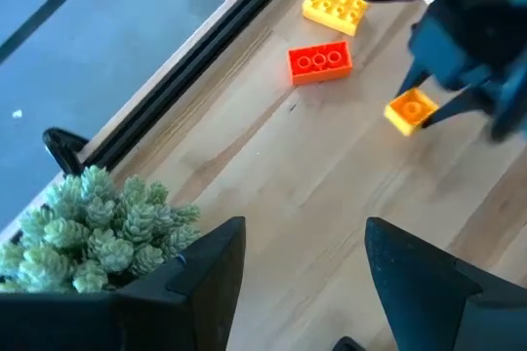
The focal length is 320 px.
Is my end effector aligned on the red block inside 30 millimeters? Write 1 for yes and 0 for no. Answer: 0
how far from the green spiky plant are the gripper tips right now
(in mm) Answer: I estimate 173 millimeters.
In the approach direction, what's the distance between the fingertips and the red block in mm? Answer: 266 millimeters.
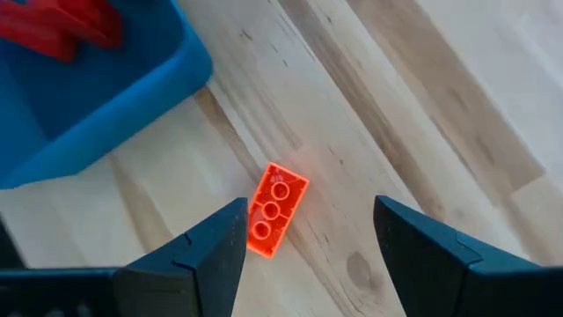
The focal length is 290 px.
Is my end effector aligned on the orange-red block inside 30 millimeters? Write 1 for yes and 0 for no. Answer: 0
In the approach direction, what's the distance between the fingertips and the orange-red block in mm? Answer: 88 millimeters.
